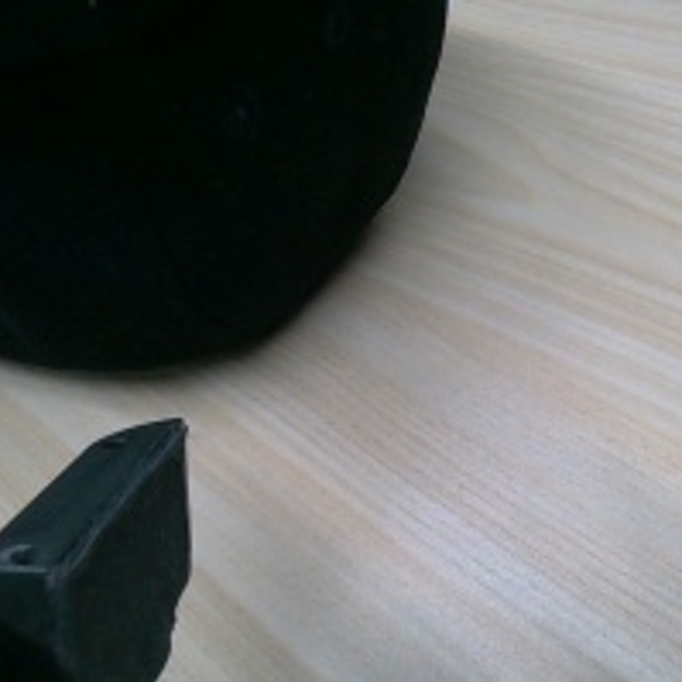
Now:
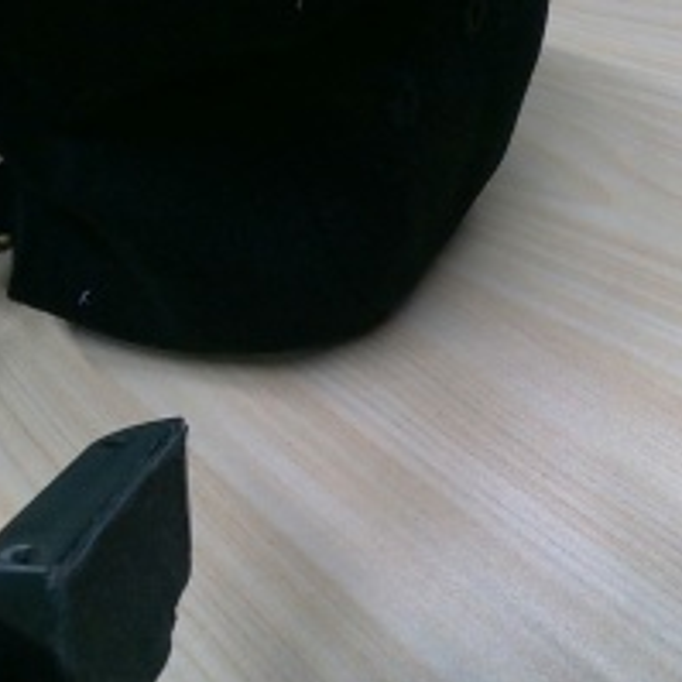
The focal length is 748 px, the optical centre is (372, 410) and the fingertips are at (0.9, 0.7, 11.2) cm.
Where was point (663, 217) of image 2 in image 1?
[583, 212]
